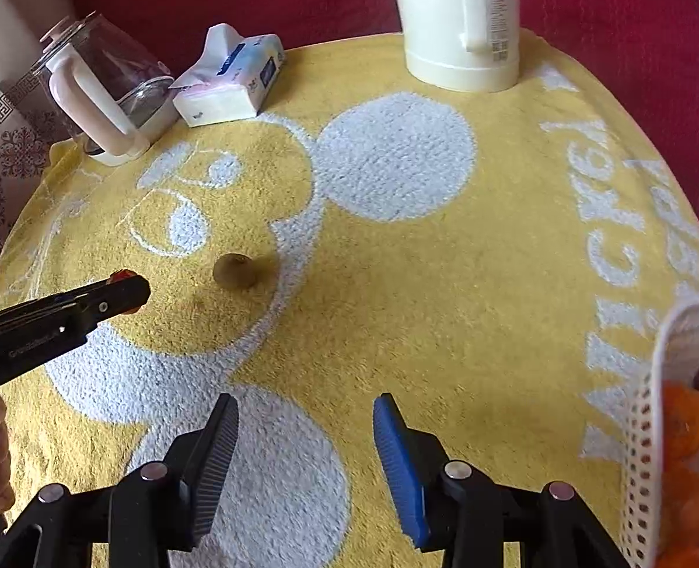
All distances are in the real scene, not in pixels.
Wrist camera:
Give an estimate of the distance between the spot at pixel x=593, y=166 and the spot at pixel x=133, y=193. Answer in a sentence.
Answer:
The Euclidean distance from the spot at pixel x=593, y=166 to the spot at pixel x=133, y=193 measures 17.1 inches.
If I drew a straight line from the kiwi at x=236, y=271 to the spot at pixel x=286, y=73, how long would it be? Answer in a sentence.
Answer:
The kiwi at x=236, y=271 and the spot at pixel x=286, y=73 sit about 11.7 inches from each other.
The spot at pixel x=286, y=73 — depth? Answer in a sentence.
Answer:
The distance between the lens and the spot at pixel x=286, y=73 is 15.0 inches.
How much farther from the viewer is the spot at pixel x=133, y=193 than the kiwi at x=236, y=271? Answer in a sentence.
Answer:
The range offset of the spot at pixel x=133, y=193 beyond the kiwi at x=236, y=271 is 3.7 inches.
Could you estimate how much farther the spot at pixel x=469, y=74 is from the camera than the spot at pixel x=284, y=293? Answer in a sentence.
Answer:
The distance from the camera to the spot at pixel x=469, y=74 exceeds that to the spot at pixel x=284, y=293 by 2.5 inches.
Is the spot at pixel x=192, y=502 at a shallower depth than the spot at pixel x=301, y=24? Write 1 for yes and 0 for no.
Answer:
1
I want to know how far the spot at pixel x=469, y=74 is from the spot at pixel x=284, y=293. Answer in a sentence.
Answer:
In the real scene, the spot at pixel x=469, y=74 and the spot at pixel x=284, y=293 are separated by 10.8 inches, point to point.
